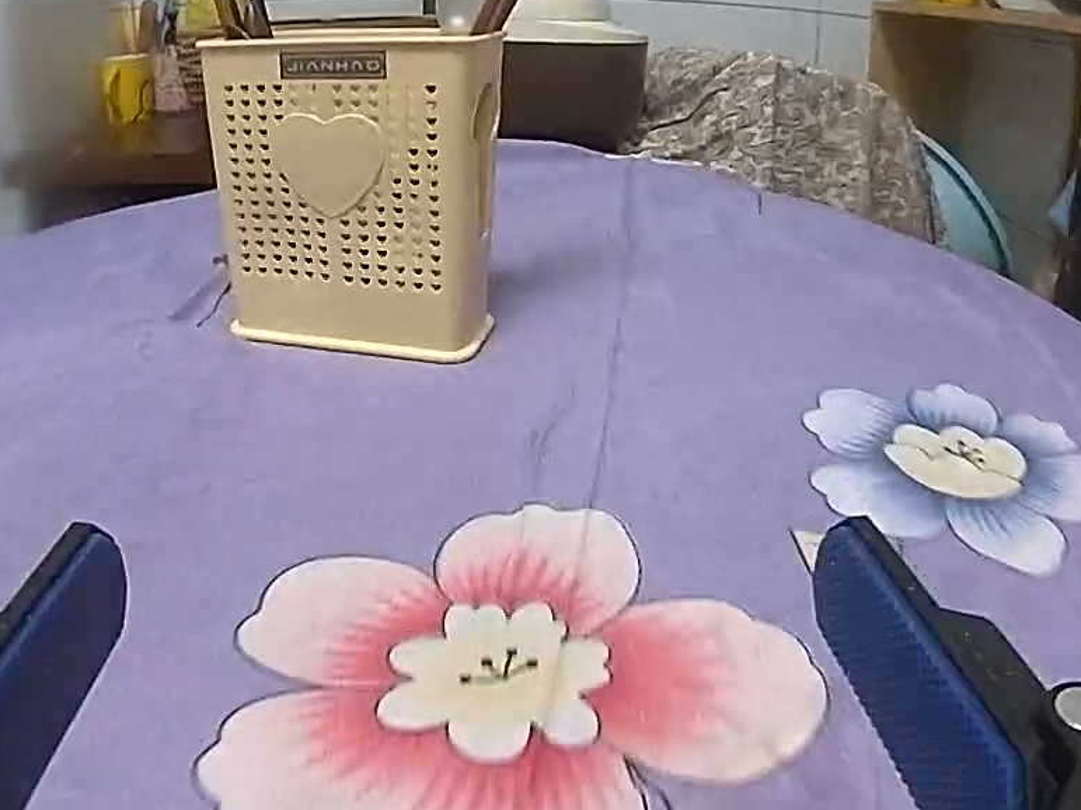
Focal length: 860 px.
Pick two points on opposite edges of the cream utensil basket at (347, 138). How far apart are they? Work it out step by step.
Actual size ≈ 13.6 cm
Edges: (218, 186), (491, 197)
Size in the image = √((491 − 218)² + (197 − 186)²) = 273 px
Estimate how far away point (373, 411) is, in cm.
36.8
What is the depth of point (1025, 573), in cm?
23.9
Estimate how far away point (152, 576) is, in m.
0.255
